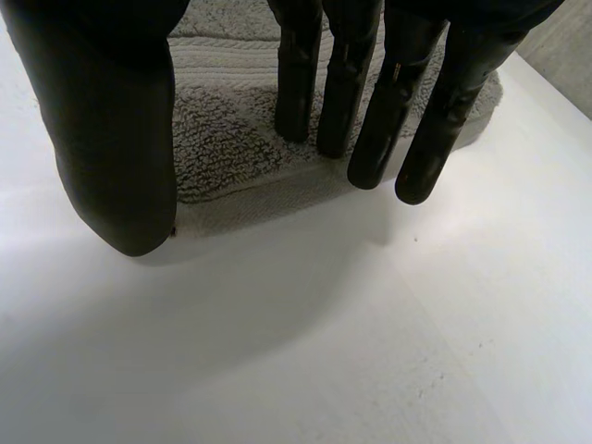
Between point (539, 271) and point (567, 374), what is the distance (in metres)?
0.06

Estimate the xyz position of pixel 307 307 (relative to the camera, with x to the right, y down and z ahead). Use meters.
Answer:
(0.005, 0.030, 0.124)

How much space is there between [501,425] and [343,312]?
0.07 metres

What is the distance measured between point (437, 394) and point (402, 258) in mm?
53

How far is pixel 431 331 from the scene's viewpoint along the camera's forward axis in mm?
138

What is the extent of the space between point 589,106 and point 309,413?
2.038 feet

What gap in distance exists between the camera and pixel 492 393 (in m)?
0.13

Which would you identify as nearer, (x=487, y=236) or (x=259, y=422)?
(x=259, y=422)

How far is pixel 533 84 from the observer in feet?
1.59

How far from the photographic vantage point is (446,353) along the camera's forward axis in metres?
0.14

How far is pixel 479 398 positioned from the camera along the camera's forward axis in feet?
0.43

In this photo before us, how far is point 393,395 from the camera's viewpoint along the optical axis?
11.7cm

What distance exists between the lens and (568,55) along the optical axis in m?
0.52

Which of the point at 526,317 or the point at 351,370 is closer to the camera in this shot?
the point at 351,370

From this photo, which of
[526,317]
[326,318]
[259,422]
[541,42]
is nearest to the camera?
[259,422]

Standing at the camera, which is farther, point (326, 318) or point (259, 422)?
point (326, 318)

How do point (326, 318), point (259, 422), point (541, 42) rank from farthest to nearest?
1. point (541, 42)
2. point (326, 318)
3. point (259, 422)

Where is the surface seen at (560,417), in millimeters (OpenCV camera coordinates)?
(104, 78, 141)

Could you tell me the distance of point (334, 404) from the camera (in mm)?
108

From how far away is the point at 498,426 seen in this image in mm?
126

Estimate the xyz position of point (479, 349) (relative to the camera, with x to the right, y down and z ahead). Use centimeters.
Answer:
(7.4, 5.1, 14.3)

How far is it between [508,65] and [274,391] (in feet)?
1.81

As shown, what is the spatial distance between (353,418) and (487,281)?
9.9cm
